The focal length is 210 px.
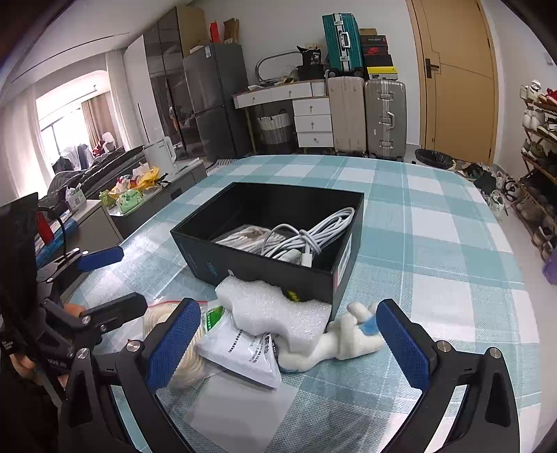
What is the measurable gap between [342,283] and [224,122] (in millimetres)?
2325

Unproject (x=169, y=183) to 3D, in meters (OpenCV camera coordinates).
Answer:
(-0.578, -0.282, 0.891)

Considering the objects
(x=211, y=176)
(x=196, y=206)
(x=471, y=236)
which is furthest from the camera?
(x=211, y=176)

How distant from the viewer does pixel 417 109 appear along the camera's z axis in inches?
60.28

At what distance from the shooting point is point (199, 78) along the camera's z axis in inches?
66.30

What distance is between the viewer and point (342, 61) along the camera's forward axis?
1.23 m

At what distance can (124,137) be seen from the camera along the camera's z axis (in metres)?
2.41

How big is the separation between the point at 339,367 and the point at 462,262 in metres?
0.20

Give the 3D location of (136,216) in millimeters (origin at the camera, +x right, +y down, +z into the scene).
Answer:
(-670, -108, 763)

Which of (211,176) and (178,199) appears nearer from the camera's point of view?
(178,199)

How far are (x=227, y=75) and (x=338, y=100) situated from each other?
1243mm

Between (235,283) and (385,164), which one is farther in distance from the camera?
(385,164)

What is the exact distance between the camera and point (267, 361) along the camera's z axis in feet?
0.46

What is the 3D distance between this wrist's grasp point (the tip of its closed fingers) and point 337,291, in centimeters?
5.2

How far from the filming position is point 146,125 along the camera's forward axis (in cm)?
241.3

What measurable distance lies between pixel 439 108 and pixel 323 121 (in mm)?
1228

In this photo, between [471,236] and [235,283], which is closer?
[235,283]

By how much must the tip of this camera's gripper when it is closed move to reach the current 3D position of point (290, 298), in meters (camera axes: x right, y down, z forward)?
(0.000, 0.010, 0.040)

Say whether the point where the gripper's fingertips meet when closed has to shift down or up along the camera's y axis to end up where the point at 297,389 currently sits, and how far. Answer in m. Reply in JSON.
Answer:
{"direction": "down", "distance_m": 0.079}

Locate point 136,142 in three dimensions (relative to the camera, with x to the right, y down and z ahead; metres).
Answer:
(-2.516, -1.638, 2.581)

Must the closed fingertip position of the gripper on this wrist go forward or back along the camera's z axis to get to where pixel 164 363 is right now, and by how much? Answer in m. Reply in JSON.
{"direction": "back", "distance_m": 0.065}

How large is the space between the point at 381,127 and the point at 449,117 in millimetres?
898

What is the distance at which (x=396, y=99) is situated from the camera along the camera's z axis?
48.62 inches

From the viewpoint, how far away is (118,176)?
129.1 centimetres

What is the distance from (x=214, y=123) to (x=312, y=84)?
1167 millimetres

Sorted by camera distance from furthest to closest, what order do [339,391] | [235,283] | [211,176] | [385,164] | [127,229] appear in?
[127,229]
[211,176]
[385,164]
[235,283]
[339,391]

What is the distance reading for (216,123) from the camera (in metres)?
2.00
